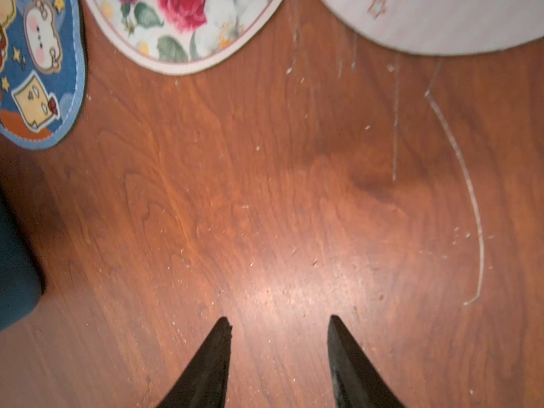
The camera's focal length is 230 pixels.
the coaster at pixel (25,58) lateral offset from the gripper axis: left by 22.0 cm
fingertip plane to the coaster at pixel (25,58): 16.0 cm
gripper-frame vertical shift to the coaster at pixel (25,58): up by 10.2 cm
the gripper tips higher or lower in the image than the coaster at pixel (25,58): lower
